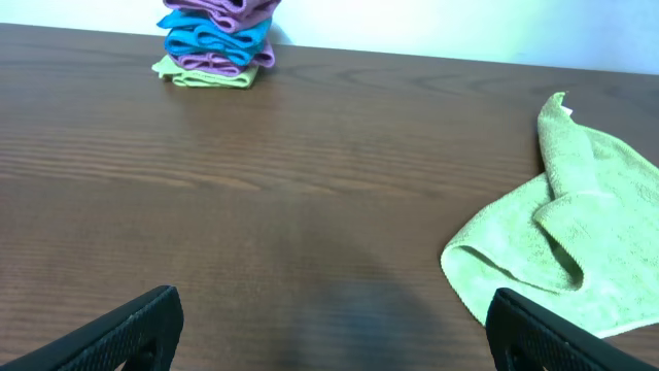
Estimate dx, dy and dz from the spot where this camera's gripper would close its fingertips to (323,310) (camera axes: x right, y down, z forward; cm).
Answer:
(-0.5, 5.5, 14.3)

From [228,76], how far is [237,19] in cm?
8.0

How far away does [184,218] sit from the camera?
287 mm

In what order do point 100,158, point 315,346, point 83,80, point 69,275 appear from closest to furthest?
point 315,346, point 69,275, point 100,158, point 83,80

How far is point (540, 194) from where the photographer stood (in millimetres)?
333

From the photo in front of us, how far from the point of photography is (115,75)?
454 millimetres

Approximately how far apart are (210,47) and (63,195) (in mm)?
222

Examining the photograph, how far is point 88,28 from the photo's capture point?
0.566 m

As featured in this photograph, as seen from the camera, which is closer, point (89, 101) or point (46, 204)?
point (46, 204)

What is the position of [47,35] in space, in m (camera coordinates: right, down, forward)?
(-0.452, -0.239, 0.527)

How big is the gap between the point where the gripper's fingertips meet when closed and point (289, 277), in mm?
167

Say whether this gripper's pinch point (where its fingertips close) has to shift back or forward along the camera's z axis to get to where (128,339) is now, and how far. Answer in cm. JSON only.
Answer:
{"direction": "back", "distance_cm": 2.3}

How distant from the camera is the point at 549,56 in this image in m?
0.609

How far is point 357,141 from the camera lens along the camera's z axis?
1.279ft

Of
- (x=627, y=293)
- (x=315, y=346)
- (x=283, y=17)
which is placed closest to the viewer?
(x=315, y=346)

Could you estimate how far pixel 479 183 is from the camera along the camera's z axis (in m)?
0.353

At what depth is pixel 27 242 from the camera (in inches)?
10.14

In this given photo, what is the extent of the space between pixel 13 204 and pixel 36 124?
12.8cm

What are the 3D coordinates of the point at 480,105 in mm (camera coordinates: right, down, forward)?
(212, -115, 477)

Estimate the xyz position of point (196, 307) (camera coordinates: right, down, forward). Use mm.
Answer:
(-95, 85, 232)

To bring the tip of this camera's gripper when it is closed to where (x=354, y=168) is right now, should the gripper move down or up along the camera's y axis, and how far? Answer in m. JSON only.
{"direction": "up", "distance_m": 0.052}

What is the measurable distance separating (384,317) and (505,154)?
266 millimetres

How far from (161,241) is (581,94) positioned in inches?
24.88

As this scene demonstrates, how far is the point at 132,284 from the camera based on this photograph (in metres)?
0.240

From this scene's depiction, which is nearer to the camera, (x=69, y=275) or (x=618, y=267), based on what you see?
(x=69, y=275)

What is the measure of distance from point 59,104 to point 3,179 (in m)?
0.133
